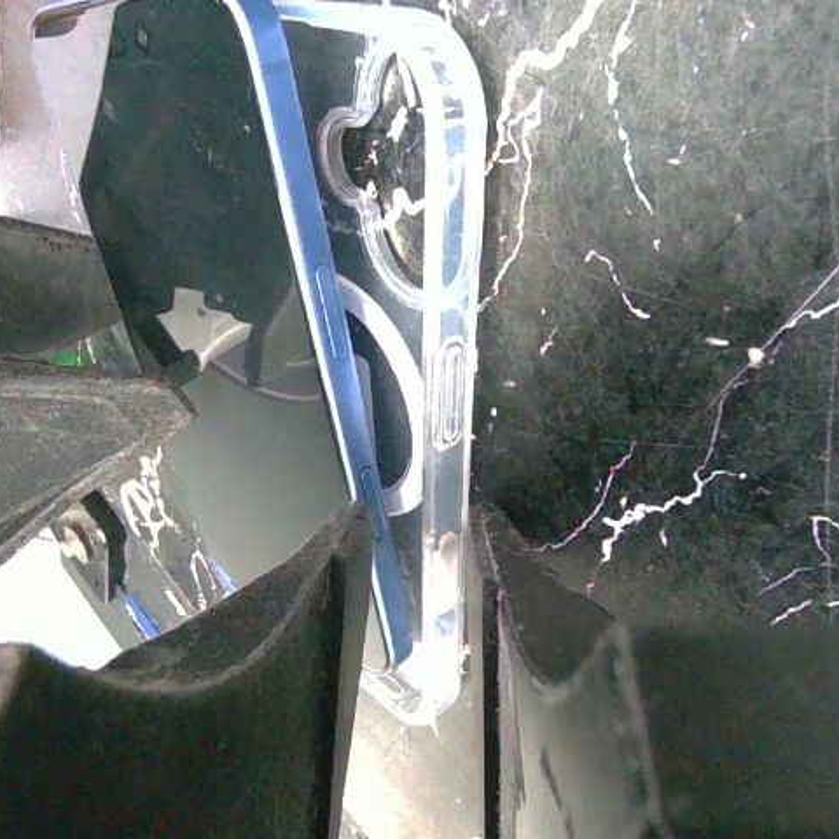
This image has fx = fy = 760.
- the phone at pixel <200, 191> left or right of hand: left
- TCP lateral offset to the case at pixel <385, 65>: left: 3 mm
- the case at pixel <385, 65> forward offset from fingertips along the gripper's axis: 41 mm
